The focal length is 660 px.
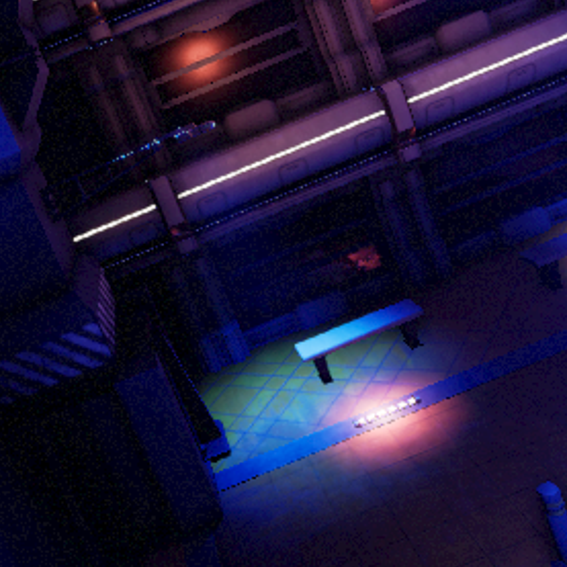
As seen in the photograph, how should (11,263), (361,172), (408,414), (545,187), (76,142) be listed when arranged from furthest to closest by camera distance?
(545,187) → (361,172) → (76,142) → (408,414) → (11,263)

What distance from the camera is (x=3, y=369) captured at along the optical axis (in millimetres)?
9890

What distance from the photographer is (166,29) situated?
1308 cm

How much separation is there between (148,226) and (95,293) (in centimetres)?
279

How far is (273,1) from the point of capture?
13605mm

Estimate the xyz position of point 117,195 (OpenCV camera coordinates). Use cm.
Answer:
(-346, -183, 1308)

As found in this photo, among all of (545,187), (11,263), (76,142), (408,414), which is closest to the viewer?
(11,263)

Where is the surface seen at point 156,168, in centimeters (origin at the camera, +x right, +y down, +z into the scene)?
(-273, -246, 1351)

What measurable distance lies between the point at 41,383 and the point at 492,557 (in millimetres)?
6481

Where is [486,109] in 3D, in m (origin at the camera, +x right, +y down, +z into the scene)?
(4.19, -3.81, 14.69)

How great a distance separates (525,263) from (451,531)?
7480 millimetres

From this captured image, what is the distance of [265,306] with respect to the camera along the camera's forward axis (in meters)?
15.8

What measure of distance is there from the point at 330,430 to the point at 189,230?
4.67m

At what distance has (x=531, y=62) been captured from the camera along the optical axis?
14.1 m

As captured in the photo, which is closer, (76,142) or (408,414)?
(408,414)

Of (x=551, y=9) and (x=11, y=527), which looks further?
(x=551, y=9)

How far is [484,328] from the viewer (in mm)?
13623

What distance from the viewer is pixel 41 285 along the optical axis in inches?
395

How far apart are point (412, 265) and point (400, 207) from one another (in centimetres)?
131

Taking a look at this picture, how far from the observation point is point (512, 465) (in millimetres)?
10350

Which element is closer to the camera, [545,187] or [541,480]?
[541,480]

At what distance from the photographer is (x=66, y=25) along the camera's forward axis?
11.8 meters

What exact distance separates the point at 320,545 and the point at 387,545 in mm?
927
